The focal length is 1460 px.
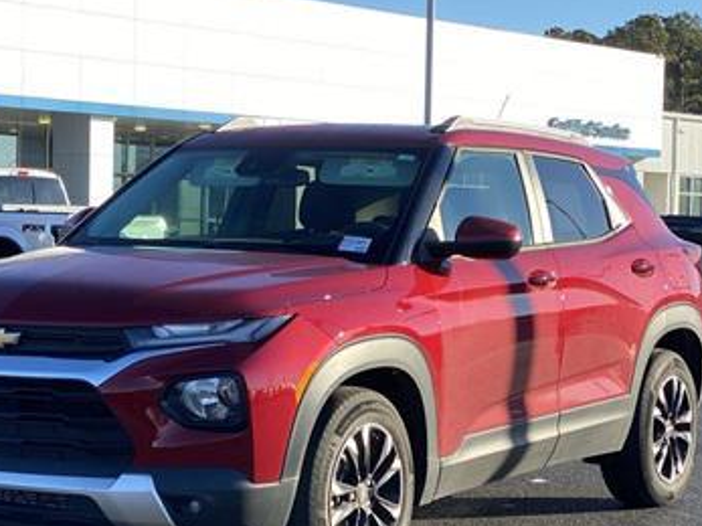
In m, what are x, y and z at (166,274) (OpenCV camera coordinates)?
(-0.70, 0.04, 5.51)

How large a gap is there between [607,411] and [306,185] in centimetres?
195

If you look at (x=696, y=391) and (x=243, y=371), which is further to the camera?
(x=696, y=391)

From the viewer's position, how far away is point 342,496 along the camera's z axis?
218 inches

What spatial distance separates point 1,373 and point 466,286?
2029 mm

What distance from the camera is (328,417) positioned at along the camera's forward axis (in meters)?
5.42

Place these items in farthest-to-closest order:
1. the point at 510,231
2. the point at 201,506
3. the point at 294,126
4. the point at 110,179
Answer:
the point at 110,179 > the point at 294,126 > the point at 510,231 > the point at 201,506

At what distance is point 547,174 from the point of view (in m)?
7.16

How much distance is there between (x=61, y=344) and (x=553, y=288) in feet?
8.33

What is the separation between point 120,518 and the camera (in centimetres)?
497

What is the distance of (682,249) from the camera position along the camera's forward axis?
8145 mm

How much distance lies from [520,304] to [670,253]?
5.83 ft

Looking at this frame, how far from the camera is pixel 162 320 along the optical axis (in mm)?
5091

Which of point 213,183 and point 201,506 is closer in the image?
point 201,506

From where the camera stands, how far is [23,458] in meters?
5.13

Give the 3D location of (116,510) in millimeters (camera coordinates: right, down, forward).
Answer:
(-803, 848, 4958)

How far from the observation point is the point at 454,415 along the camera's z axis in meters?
6.06

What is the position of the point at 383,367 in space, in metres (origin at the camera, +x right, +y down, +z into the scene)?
(0.12, 0.40, 5.62)

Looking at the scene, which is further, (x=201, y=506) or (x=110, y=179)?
(x=110, y=179)

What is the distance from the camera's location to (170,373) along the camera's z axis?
16.4 ft

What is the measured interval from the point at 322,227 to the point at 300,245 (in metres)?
0.16

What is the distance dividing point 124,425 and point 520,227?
248 centimetres

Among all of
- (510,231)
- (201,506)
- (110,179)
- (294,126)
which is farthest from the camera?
(110,179)
